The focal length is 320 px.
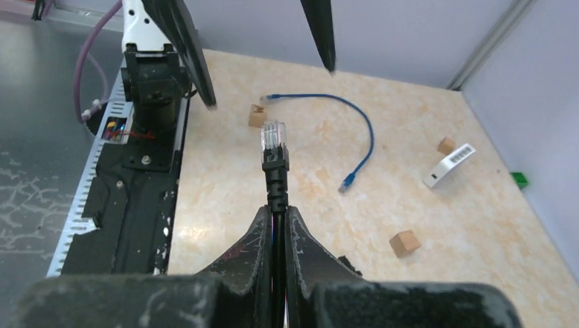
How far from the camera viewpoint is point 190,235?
0.45m

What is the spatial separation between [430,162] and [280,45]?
44.5 cm

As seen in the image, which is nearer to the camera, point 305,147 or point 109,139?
point 109,139

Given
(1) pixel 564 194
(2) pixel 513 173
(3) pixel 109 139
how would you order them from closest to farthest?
(3) pixel 109 139 < (1) pixel 564 194 < (2) pixel 513 173

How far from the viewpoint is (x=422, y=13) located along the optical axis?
75.9cm

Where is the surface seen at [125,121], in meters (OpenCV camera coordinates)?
(-0.274, -0.070, 0.536)

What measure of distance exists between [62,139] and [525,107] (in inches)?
36.47

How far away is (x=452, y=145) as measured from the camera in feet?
2.28

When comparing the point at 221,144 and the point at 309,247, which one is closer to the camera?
the point at 309,247

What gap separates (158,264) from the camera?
16.26 inches

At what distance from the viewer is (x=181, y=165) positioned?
0.52 metres

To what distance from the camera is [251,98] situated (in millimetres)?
655

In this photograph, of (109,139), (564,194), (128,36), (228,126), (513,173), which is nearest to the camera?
(128,36)

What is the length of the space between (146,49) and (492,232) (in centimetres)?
65.8

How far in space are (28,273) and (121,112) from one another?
279 mm

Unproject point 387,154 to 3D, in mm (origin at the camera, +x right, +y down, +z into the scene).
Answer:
(199, -19, 655)

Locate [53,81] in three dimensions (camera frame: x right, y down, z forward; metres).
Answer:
(-0.403, -0.140, 0.547)

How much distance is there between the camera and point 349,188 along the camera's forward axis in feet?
1.89

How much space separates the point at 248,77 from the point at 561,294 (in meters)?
0.71

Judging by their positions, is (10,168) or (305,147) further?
(305,147)

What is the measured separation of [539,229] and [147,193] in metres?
0.73

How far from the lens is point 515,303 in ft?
1.69

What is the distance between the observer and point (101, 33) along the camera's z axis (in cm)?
65.7
